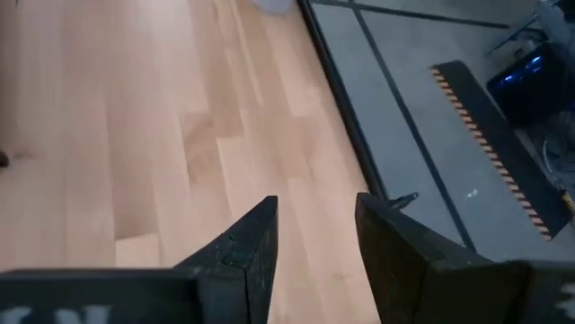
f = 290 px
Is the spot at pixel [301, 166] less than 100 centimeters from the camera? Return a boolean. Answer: true
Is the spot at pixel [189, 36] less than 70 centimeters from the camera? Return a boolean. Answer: true
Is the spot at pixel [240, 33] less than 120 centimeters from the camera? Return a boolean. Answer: true
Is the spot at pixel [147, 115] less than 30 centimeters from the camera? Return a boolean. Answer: false
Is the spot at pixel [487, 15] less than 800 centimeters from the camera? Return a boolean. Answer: true
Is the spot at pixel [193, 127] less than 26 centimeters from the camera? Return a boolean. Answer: false
